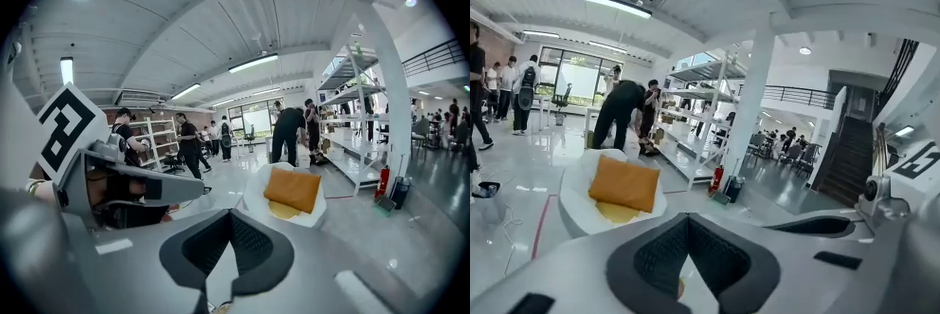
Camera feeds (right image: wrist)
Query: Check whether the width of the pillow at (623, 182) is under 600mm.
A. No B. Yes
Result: B
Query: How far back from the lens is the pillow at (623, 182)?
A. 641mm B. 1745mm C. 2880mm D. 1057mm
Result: D
